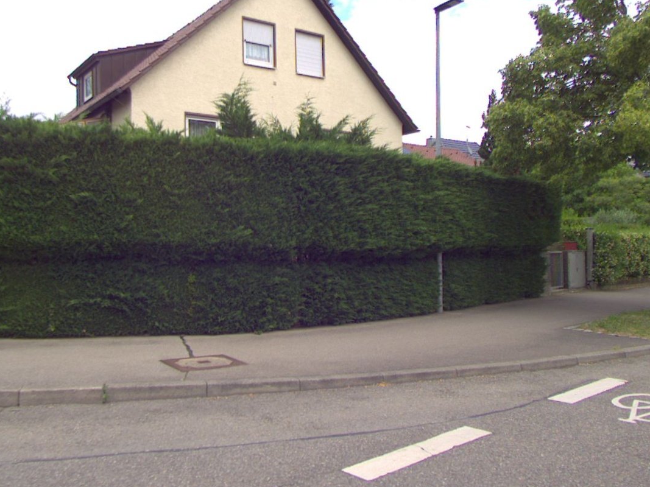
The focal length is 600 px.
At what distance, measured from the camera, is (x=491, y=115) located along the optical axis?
41.6 ft

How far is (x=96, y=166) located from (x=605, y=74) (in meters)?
10.8

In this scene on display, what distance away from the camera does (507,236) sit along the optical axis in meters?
14.1

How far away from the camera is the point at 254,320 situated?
9261 mm

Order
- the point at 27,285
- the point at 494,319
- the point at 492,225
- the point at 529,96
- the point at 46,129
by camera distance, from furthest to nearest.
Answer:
1. the point at 492,225
2. the point at 529,96
3. the point at 494,319
4. the point at 27,285
5. the point at 46,129

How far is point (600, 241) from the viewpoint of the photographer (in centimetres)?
1933

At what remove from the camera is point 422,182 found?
37.2 ft

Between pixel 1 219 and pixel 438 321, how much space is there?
7.18 metres

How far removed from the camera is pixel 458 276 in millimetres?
12977

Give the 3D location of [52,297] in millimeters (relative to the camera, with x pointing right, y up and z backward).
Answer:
(-3817, -739, -8094)

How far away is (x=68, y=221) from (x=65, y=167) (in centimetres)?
71

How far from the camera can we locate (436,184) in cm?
1167

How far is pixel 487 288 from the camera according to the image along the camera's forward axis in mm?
14171

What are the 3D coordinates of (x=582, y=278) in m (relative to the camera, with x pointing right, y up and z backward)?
(7.46, -0.98, -18.84)

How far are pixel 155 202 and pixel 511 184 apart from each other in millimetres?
9045

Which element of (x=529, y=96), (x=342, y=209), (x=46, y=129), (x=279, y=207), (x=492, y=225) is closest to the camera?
(x=46, y=129)

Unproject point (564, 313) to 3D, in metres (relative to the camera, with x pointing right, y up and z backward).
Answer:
(4.70, -1.32, -12.70)

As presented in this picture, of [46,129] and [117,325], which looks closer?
[46,129]

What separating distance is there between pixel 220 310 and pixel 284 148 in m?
2.54

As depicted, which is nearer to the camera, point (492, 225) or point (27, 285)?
point (27, 285)

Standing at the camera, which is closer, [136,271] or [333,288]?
[136,271]

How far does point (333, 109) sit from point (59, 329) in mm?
12582

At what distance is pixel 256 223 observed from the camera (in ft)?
29.4
